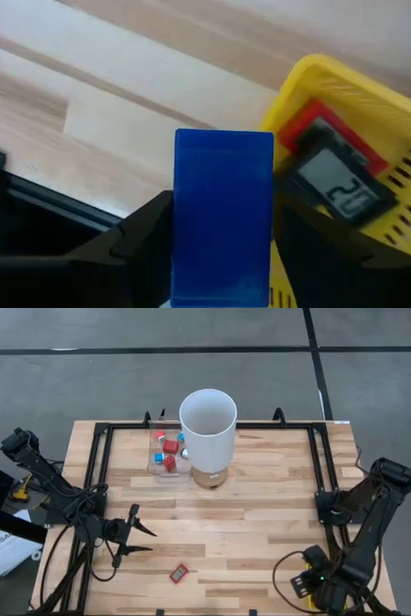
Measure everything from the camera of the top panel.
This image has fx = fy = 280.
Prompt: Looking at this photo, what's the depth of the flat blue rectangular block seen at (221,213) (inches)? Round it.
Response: 4 in

